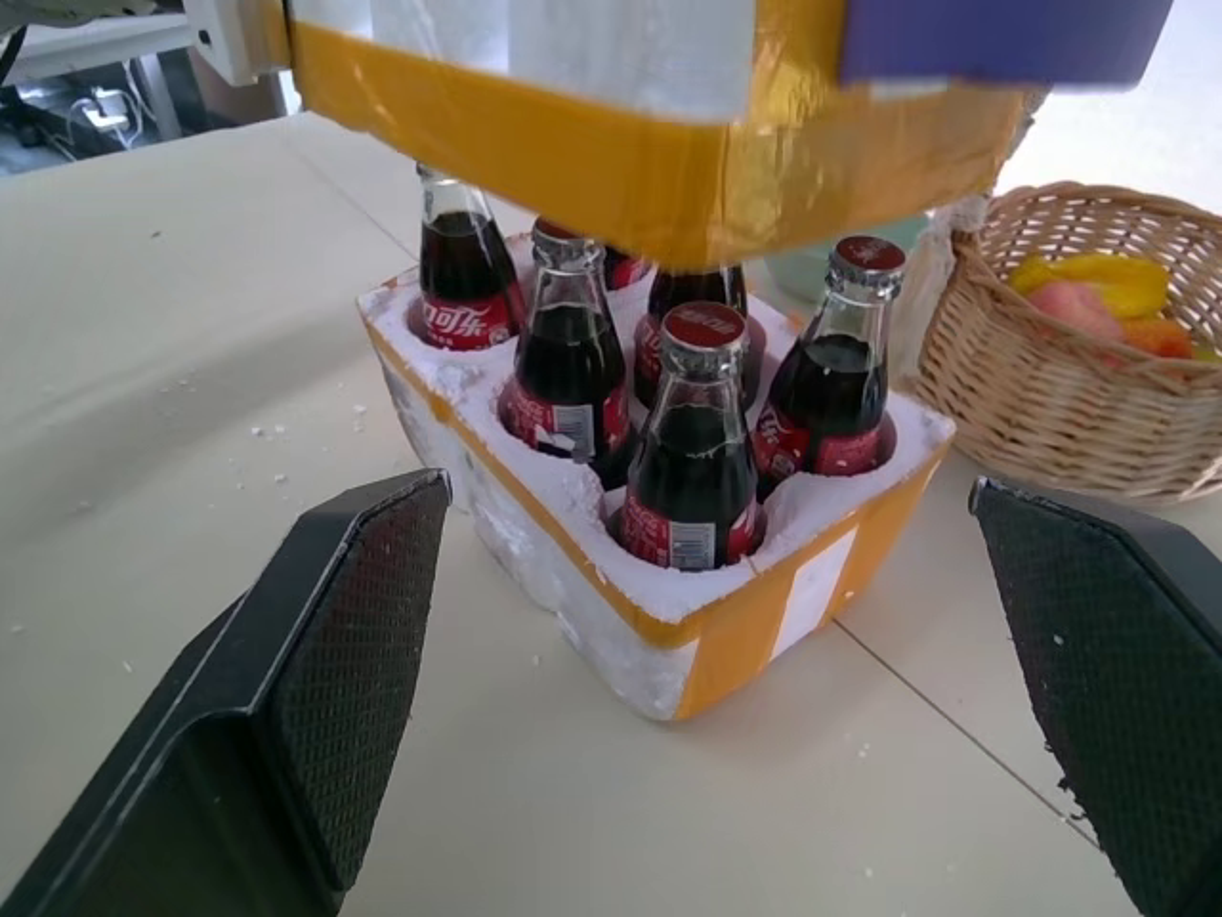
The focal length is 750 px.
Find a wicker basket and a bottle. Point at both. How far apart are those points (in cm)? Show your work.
Wicker basket: pixel (1062, 409), depth ~ 39.8 cm
Bottle: pixel (690, 516), depth ~ 27.0 cm
Gap across the image ~ 22.0 cm
Depth gap = 39.8 - 27.0 = 12.8 cm
Distance = sqrt(gap across the image**2 + depth gap**2) = sqrt(22.0**2 + 12.8**2) = 25.5 cm
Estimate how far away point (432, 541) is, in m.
0.097
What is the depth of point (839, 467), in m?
0.312
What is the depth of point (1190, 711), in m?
0.064
